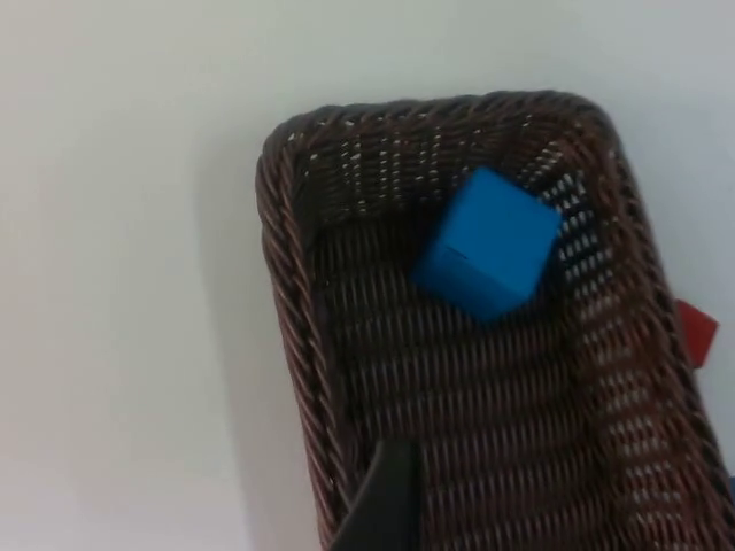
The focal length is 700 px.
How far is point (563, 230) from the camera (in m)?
0.395
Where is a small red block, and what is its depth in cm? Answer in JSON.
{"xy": [697, 331], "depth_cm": 39.8}
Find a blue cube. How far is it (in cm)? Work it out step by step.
Location: (488, 241)
Opposite edges: (458, 307), (525, 191)
Apparent size = √((525 - 458)² + (307 - 191)²) = 134 px
True size ≈ 6.9 cm
Depth = focal length · true size / apparent size = 700 · 6.9 / 134 = 36.0 cm
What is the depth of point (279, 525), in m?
0.343
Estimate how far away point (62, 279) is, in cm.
34.6
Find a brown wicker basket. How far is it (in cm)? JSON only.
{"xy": [289, 277], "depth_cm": 30.4}
